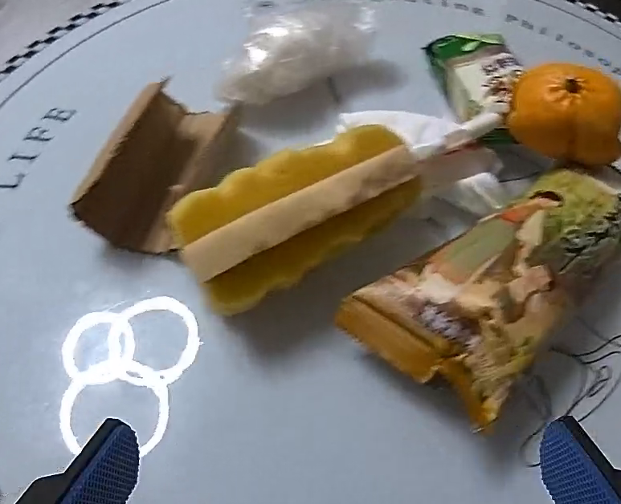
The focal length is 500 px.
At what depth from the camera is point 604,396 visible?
19.1cm

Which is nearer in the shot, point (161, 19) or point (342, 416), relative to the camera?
point (342, 416)

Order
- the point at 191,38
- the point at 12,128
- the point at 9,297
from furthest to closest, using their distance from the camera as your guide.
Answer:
1. the point at 191,38
2. the point at 12,128
3. the point at 9,297

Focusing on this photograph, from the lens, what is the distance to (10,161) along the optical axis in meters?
0.28

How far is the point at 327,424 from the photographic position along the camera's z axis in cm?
18.8

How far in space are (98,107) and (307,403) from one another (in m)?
0.25

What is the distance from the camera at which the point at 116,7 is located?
0.40 m

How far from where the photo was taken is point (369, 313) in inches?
7.42

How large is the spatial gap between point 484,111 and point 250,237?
153 millimetres

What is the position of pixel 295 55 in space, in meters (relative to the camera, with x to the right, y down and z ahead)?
(-0.010, -0.116, 0.277)

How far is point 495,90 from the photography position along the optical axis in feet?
0.83

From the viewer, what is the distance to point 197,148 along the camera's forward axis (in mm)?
277

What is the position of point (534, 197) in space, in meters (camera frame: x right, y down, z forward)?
(0.098, -0.026, 0.203)

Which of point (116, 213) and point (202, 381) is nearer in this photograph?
point (202, 381)

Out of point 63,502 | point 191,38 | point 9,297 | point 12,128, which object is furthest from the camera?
point 191,38

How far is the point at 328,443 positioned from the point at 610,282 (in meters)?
0.17

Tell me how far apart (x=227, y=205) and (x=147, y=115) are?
10.8 cm

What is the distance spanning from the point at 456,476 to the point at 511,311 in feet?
0.23

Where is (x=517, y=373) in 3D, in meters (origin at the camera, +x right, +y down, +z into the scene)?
(0.072, 0.042, 0.159)

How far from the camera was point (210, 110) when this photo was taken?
304 millimetres

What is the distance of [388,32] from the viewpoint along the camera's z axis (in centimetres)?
36.3

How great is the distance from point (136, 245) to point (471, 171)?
0.17 metres

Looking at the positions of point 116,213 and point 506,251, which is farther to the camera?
point 116,213
